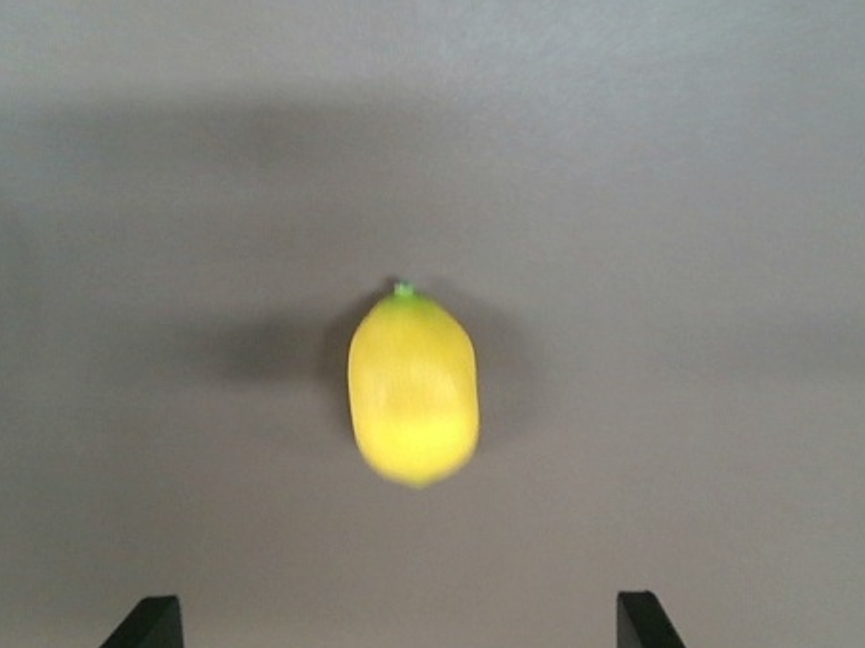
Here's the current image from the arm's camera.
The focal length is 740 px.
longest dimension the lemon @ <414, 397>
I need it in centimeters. Probably 9 centimeters.
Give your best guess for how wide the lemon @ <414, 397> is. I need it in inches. It's about 2 inches across.
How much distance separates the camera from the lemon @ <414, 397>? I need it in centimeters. Roughly 32 centimeters from the viewpoint.
